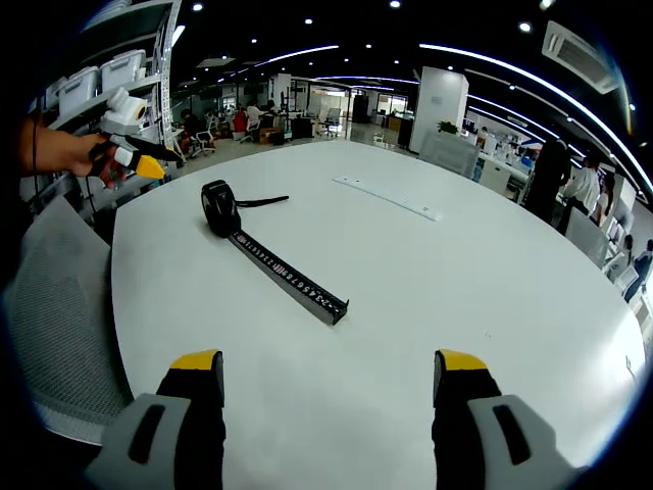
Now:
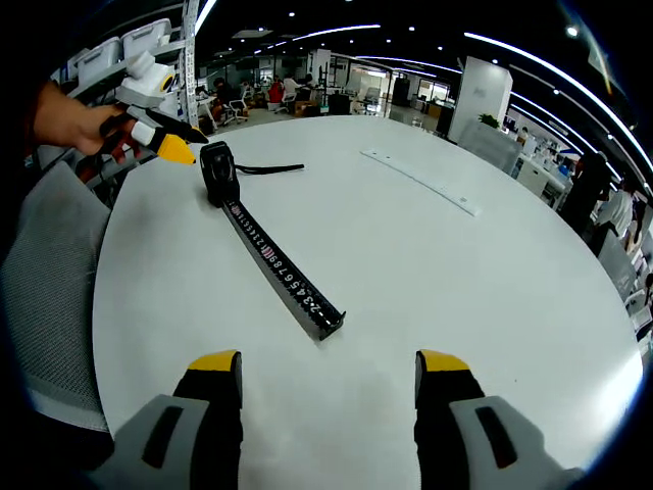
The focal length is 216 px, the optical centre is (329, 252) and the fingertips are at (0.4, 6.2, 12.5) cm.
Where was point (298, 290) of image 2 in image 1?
[310, 292]
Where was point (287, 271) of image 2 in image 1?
[298, 280]
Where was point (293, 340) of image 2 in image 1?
[308, 340]
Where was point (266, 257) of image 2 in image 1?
[279, 273]
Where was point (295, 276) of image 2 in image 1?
[305, 283]
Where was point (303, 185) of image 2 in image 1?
[291, 213]
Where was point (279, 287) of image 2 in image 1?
[295, 293]
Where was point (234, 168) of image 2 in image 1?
[235, 204]
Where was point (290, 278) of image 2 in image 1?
[301, 285]
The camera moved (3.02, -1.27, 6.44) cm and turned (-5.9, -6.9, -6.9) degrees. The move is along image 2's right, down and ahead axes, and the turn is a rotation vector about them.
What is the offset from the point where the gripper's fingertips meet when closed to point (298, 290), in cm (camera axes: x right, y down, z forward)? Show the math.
Same point in image 1: (310, 292)
Lens distortion: small
With the camera's turn undone = (310, 292) rotated by (5.9, 6.9, 6.9) degrees = (333, 268)
Disparity in x = 333 - 298 = 35 px
Pixels from centre = 333 - 329 = 4 px
Depth = (focal length * move right - pixels from centre * move ahead) / disparity = (216 * 3.02 - 4 * 6.44) / 35 = (652.32 - 25.76) / 35 = 626.56 / 35 = 17.9 cm
Right of the camera = (x - centre x) * depth / focal length = (298 - 329) * 17.9 / 216 = -2.6 cm
Down from the camera = (y - centre y) * depth / focal length = (290 - 252) * 17.9 / 216 = 3.1 cm
Offset = (right, down, depth) - fingertips = (-2.6, 3.1, 17.9) - (0.4, 6.2, 12.5) = (-3.0, -3.1, 5.4) cm
Between the fingers? no
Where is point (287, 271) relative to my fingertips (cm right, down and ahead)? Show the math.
Same point in image 1: (298, 280)
Lens distortion: small
With the camera's turn undone = (298, 280) rotated by (5.9, 6.9, 6.9) degrees = (323, 255)
Disparity in x = 323 - 287 = 36 px
Pixels from centre = 323 - 329 = -6 px
Depth = (focal length * move right - pixels from centre * move ahead) / disparity = (216 * 3.02 - (-6) * 6.44) / 36 = (652.32 - (-38.64)) / 36 = 690.96 / 36 = 19.2 cm
Right of the camera ≈ -3.9 cm
Down from the camera ≈ 1.7 cm
Offset = (right, down, depth) - fingertips = (-3.9, 1.7, 19.2) - (0.4, 6.2, 12.5) = (-4.3, -4.5, 6.7) cm
Between the fingers? no
